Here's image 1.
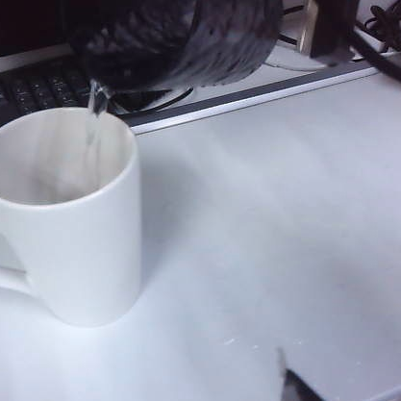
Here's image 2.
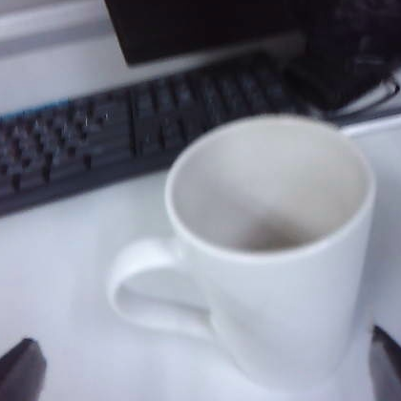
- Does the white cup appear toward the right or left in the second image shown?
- right
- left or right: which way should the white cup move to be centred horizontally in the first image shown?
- right
